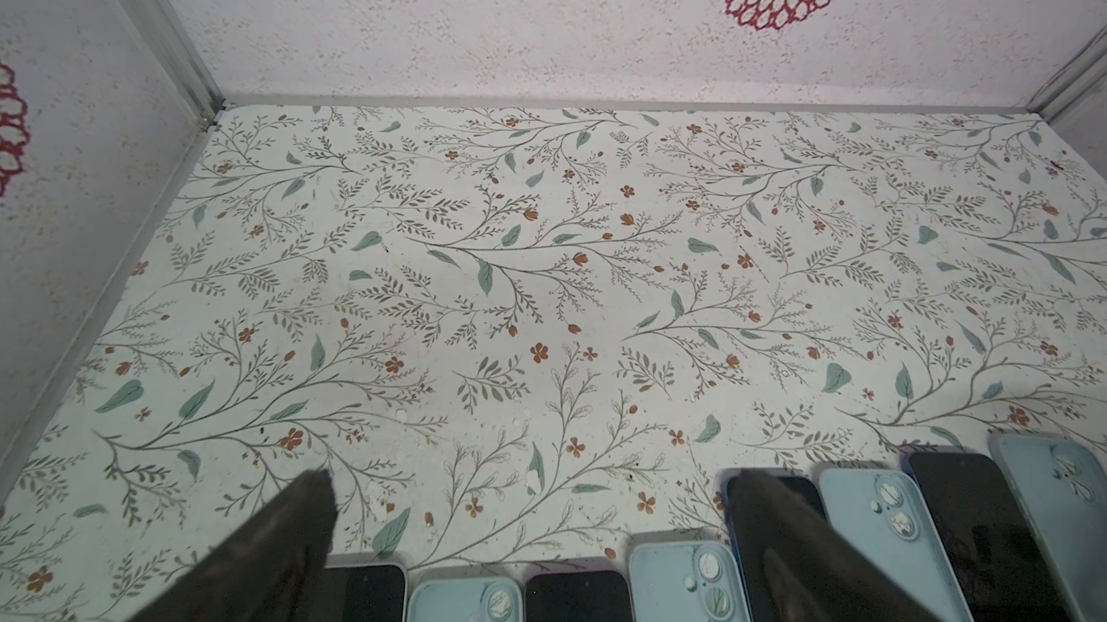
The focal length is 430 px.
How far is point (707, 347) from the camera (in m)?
0.394
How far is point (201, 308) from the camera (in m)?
0.399
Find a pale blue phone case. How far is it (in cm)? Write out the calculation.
Pixel: (687, 594)
Edge pixels: (630, 588), (742, 588)
Apparent size = 742 - 630 = 112 px
True size ≈ 7.7 cm
Distance = focal length * true size / apparent size = 430 * 7.7 / 112 = 29.6 cm
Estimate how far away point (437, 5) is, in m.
0.520
